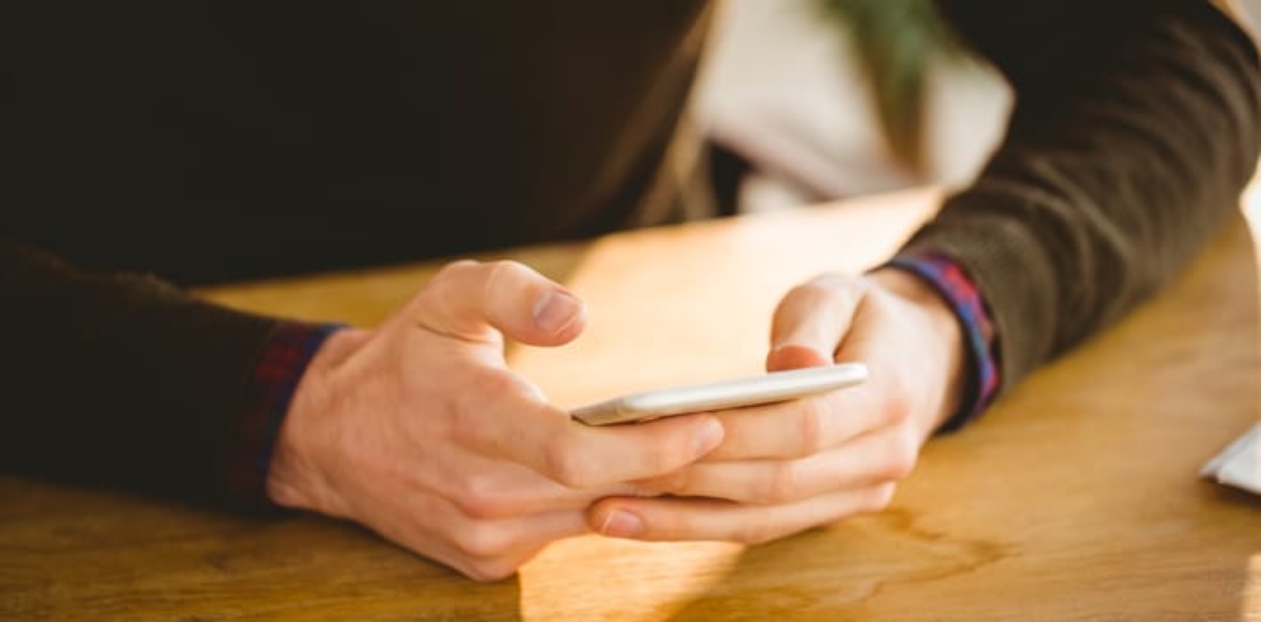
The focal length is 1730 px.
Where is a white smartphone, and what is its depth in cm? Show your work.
Pixel: (720, 395)
Endpoints: (574, 416), (865, 374)
Span in the image = √((865 − 574)² + (416 − 374)²) = 294 px
Actual span ≈ 11.8 cm
Depth = focal length × actual span / span in the image = 1730 × 11.8 / 294 = 69.4 cm
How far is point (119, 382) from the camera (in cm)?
83.2
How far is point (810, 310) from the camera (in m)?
0.83
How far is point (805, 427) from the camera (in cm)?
76.9
